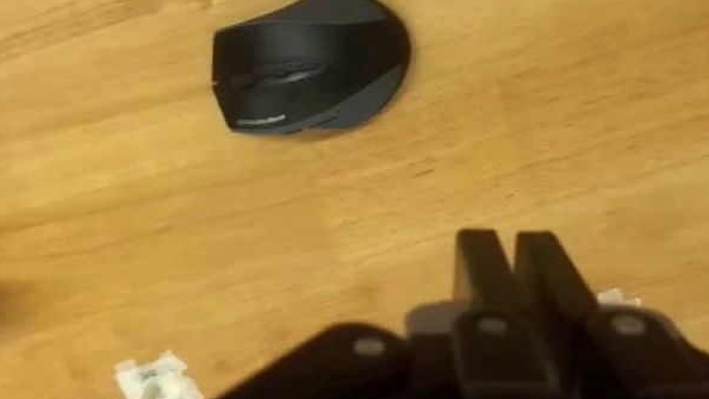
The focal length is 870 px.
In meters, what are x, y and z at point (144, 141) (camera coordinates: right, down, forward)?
(-0.115, -0.032, 0.477)

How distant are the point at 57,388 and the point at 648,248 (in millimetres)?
345

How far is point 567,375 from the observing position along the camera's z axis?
140mm

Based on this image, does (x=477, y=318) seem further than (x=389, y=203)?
No

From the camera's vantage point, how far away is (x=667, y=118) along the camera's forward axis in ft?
1.50

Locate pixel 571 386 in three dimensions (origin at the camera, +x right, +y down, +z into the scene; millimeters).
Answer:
(34, 29, 138)

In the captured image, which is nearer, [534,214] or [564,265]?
[564,265]

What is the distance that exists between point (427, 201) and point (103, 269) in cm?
18.7

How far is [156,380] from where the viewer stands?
505 mm

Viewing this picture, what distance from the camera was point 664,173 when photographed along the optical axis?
1.517ft

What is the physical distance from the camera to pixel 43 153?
0.48 metres

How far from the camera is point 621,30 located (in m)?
0.45

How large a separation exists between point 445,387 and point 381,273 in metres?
0.36

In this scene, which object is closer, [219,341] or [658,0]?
[658,0]

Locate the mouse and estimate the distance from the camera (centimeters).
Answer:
(315, 61), 43.1 centimeters

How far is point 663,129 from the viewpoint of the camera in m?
0.46

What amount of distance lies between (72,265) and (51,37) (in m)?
0.13

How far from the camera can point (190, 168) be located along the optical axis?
1.569 ft
